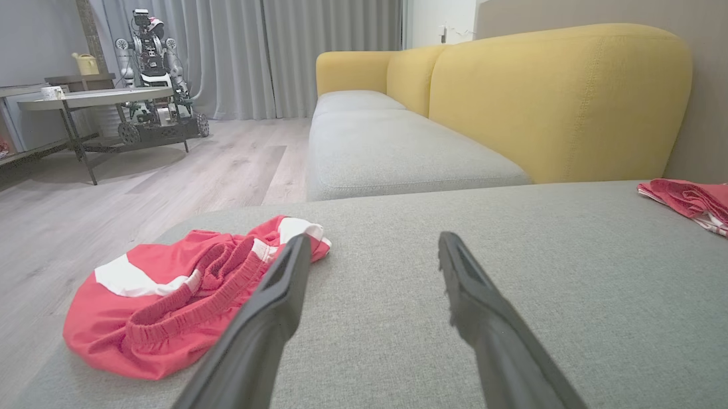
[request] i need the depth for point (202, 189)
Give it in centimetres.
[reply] About 173.6 cm
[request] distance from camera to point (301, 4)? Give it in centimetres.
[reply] About 353.5 cm
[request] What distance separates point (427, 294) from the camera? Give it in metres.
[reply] About 0.324 m
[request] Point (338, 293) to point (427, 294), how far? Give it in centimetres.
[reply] About 9.1 cm
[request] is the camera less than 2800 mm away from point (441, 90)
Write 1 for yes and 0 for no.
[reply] 1
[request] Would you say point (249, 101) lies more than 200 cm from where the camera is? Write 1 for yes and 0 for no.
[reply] 1
